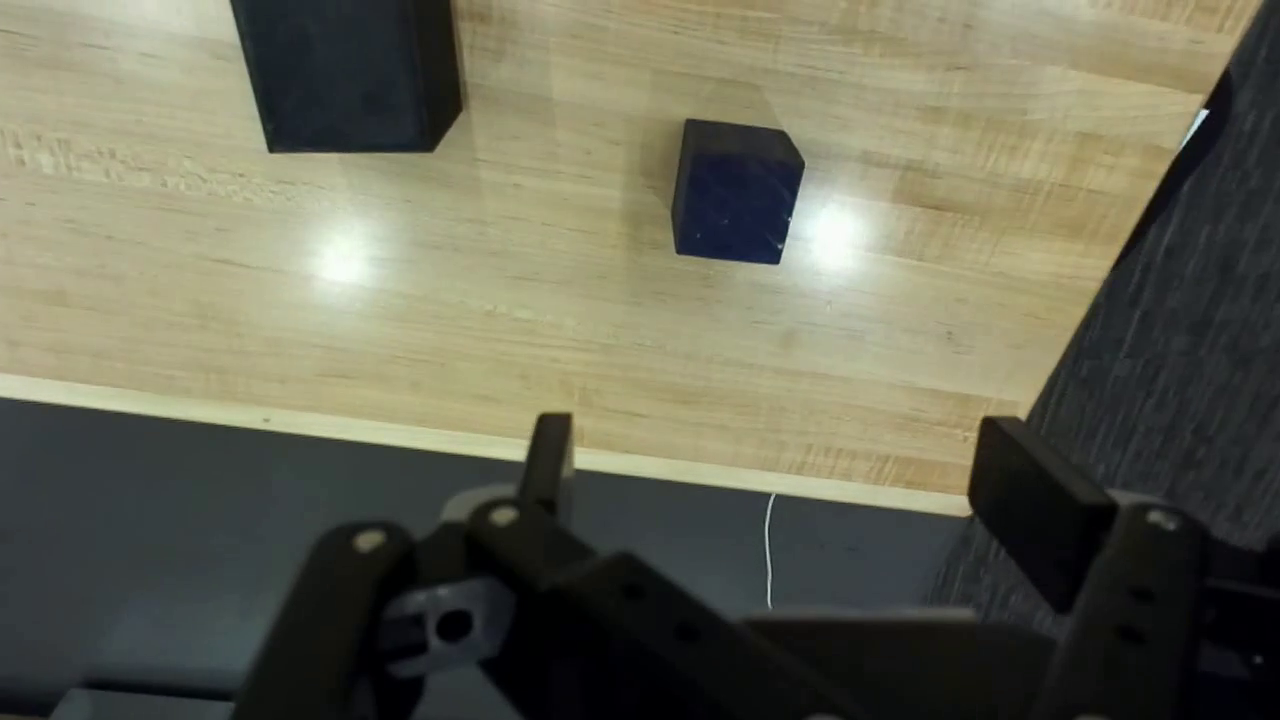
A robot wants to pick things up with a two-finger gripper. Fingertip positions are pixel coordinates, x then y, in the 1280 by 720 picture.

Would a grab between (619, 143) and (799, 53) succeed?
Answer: No

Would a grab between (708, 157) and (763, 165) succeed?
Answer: No

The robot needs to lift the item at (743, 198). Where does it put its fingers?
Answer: [[656, 180], [803, 196]]

